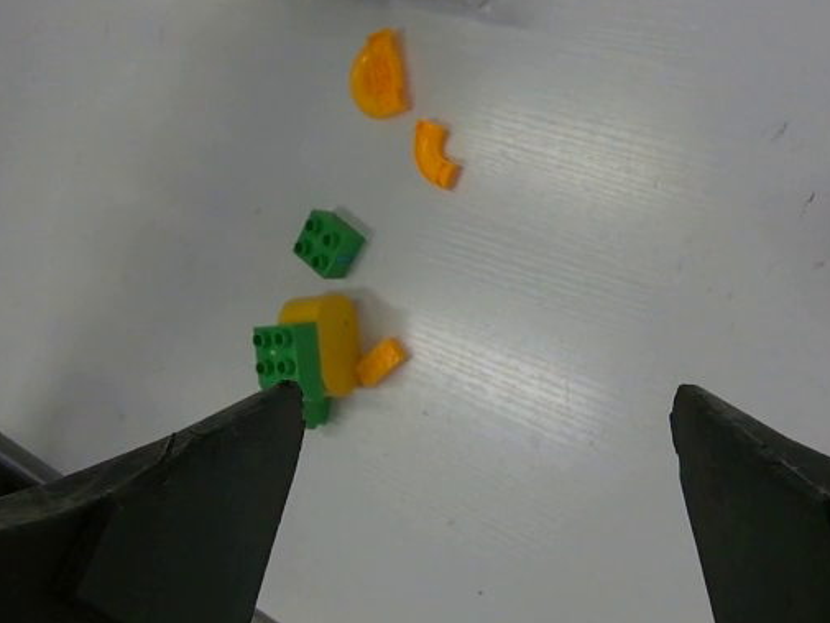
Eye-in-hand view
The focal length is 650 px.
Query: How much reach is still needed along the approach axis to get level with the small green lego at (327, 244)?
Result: Still 20.6 centimetres.
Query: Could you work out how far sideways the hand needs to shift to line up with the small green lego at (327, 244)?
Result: Close to 10.7 centimetres to the left.
